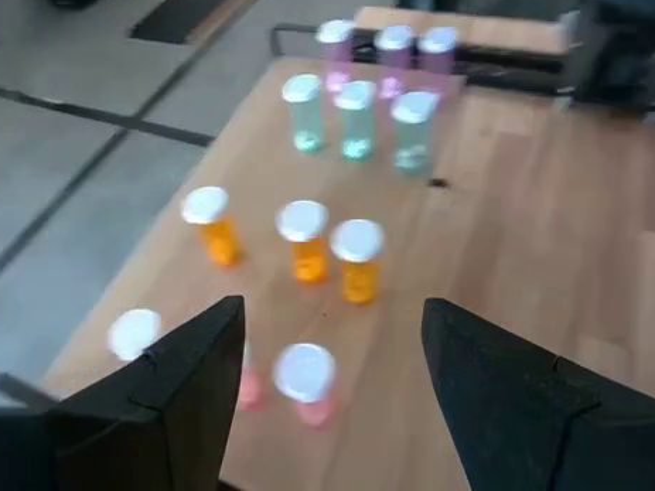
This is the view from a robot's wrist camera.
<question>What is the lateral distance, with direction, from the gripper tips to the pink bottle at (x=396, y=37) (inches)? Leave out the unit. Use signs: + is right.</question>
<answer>2.8</answer>
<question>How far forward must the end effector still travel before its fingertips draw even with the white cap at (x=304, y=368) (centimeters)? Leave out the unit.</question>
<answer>9.1</answer>
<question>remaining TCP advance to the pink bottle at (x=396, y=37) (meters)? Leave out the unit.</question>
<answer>0.329</answer>
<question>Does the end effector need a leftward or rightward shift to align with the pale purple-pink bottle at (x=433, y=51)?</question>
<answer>right</answer>
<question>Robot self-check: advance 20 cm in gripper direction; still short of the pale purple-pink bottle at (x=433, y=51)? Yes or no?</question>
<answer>Yes</answer>
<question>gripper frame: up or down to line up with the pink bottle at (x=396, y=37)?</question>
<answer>up</answer>
